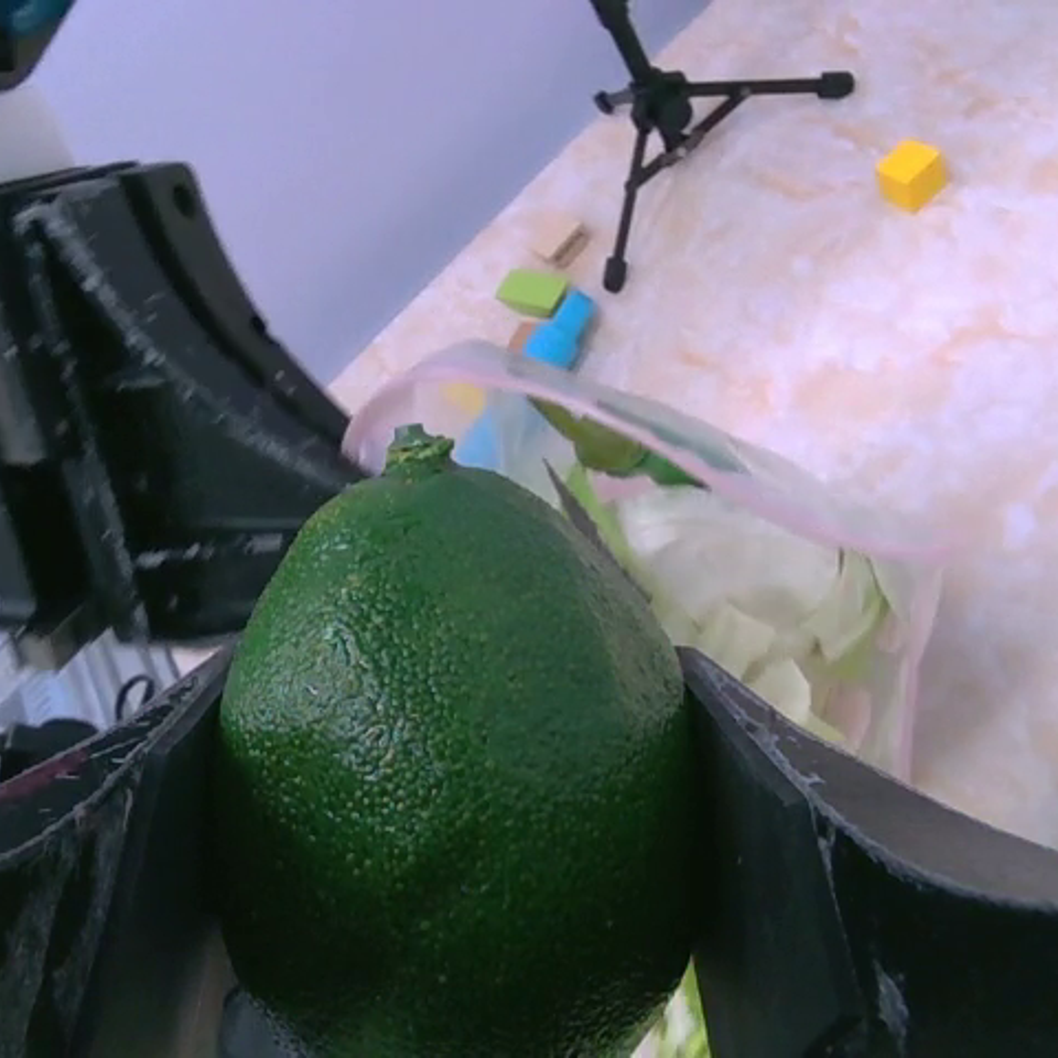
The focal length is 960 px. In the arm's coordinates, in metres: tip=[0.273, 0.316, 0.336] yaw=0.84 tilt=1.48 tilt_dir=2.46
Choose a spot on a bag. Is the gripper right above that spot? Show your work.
Bag: pixel (785, 578)
Where the gripper would land: (466, 666)
Gap right in the picture ~ 0.027 m
Gap up in the picture ~ 0.096 m
Picture right, in the arm's axes = (cos(yaw), sin(yaw)) = (cos(0.84), sin(0.84)) = (0.667, 0.745)
Picture up, in the arm's axes = (-sin(yaw), cos(yaw)) = (-0.745, 0.667)
Move = gap right * picture right + gap up * picture up = 0.027 * (0.667, 0.745) + 0.096 * (-0.745, 0.667) = (-0.054, 0.084) m
New position = tip + move = (0.273, 0.316) + (-0.054, 0.084) = (0.219, 0.400) m
Length of the move = sqrt((-0.054)**2 + 0.084**2) = 0.100 m
Lined up (within 0.02 m)? 0.100 >= 0.02, so no
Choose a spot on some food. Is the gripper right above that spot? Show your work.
Food: pixel (455, 772)
Where the gripper would land: (466, 666)
Gap right in the picture ~ 0.020 m
Gap up in the picture ~ -0.033 m
Picture right, in the arm's axes = (cos(yaw), sin(yaw)) = (cos(0.84), sin(0.84)) = (0.667, 0.745)
Picture up, in the arm's axes = (-sin(yaw), cos(yaw)) = (-0.745, 0.667)
Move = gap right * picture right + gap up * picture up = 0.020 * (0.667, 0.745) + (-0.033) * (-0.745, 0.667) = (0.038, -0.007) m
New position = tip + move = (0.273, 0.316) + (0.038, -0.007) = (0.311, 0.309) m
Length of the move = sqrt(0.038**2 + (-0.007)**2) = 0.039 m
Lined up (within 0.02 m)? 0.039 >= 0.02, so no
